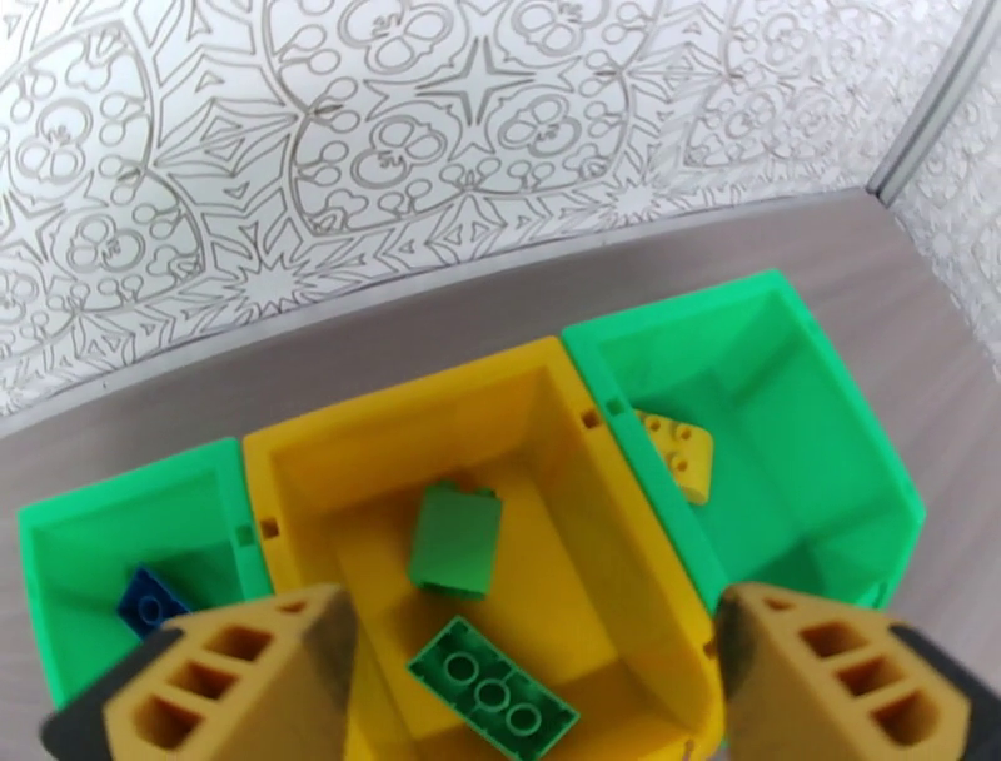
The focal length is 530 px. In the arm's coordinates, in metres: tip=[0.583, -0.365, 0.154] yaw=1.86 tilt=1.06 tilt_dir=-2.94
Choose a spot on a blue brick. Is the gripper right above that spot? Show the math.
Blue brick: pixel (150, 601)
Going straight down, the gripper lands at: (485, 640)
Offset right in the image ~ -0.148 m
Offset up in the image ~ -0.008 m, after correcting for the viewing angle (in raw pixels, the point is above the landing spot)
Image right, in the arm's axes = (cos(yaw), sin(yaw)) = (cos(1.86), sin(1.86)) = (-0.285, 0.958)
Image up, in the arm's axes = (-sin(yaw), cos(yaw)) = (-0.958, -0.285)
Move = offset right * image right + offset up * image up = -0.148 * (-0.285, 0.958) + (-0.008) * (-0.958, -0.285) = (0.050, -0.140) m
Goal = tip + move = (0.583, -0.365) + (0.050, -0.140) = (0.633, -0.505) m
Length of the move = sqrt(0.050**2 + (-0.140)**2) = 0.149 m
Lined up (within 0.02 m)? 0.149 >= 0.02, so no
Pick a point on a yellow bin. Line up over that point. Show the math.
Yellow bin: pixel (376, 438)
Going straight down, the gripper lands at: (485, 640)
Offset right in the image ~ -0.044 m
Offset up in the image ~ 0.067 m
Image right, in the arm's axes = (cos(yaw), sin(yaw)) = (cos(1.86), sin(1.86)) = (-0.285, 0.958)
Image up, in the arm's axes = (-sin(yaw), cos(yaw)) = (-0.958, -0.285)
Move = offset right * image right + offset up * image up = -0.044 * (-0.285, 0.958) + 0.067 * (-0.958, -0.285) = (-0.052, -0.061) m
Goal = tip + move = (0.583, -0.365) + (-0.052, -0.061) = (0.531, -0.426) m
Length of the move = sqrt((-0.052)**2 + (-0.061)**2) = 0.080 m
Already lined up (within 0.02 m)? 0.080 >= 0.02, so no
